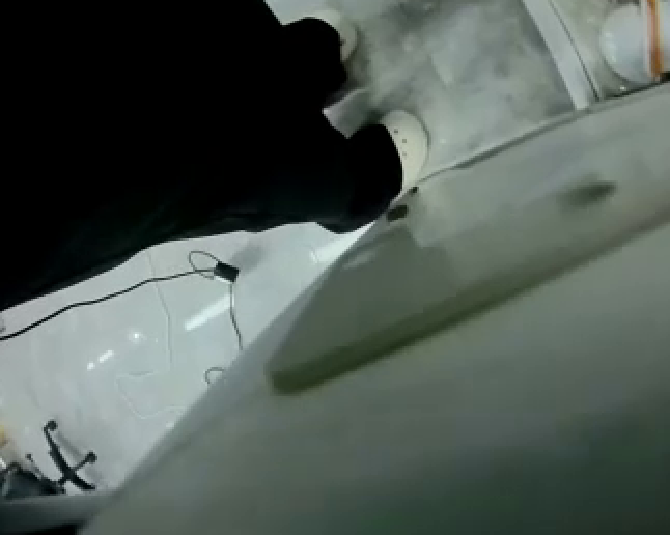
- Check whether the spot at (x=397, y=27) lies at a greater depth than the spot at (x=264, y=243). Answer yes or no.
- No
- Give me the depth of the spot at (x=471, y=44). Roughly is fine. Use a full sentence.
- The distance from the camera to the spot at (x=471, y=44) is 0.50 m.
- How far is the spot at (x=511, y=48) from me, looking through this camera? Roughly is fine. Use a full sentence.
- From where the picture was taken, the spot at (x=511, y=48) is about 0.47 m away.
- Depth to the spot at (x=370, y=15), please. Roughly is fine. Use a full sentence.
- In camera coordinates, the spot at (x=370, y=15) has a depth of 0.54 m.
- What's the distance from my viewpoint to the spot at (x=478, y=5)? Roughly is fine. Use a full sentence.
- Looking through the camera, the spot at (x=478, y=5) is about 0.47 m away.
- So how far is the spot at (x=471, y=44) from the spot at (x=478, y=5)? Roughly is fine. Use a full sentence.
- The distance separating the spot at (x=471, y=44) and the spot at (x=478, y=5) is roughly 0.09 m.
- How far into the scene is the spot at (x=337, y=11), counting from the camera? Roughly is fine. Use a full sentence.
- From the viewpoint of this photo, the spot at (x=337, y=11) is 0.53 m away.
